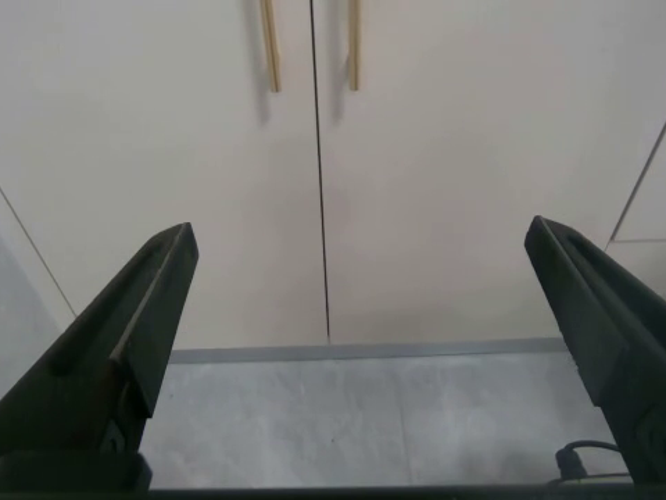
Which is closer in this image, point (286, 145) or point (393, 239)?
point (286, 145)

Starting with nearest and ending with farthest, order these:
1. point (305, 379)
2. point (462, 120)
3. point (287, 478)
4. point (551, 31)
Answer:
point (551, 31) → point (462, 120) → point (287, 478) → point (305, 379)

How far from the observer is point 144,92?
0.476m

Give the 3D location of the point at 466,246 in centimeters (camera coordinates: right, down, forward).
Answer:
(18.8, -0.4, 62.8)

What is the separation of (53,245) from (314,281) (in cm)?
36.1

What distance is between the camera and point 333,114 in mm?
500

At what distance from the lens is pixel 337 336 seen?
748 millimetres

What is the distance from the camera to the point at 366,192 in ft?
1.858

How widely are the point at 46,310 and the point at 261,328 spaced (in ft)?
1.080

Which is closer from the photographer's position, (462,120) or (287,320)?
(462,120)

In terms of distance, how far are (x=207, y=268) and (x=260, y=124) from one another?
9.28 inches

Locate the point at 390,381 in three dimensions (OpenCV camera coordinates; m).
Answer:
(0.105, 0.239, 0.812)

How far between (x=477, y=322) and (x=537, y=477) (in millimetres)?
253

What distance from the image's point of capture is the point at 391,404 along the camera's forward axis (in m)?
0.779

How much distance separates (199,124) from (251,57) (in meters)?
0.097

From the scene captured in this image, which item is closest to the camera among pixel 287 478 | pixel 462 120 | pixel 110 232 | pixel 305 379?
pixel 462 120

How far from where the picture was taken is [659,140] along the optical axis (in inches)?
20.87

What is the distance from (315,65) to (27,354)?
56.9 centimetres

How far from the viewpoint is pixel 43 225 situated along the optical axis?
1.903ft

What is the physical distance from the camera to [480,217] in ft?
1.957

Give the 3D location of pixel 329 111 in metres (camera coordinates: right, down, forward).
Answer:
(-0.003, -0.152, 0.497)

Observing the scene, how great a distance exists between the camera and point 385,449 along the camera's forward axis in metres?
0.723

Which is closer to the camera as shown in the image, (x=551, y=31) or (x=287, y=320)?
(x=551, y=31)
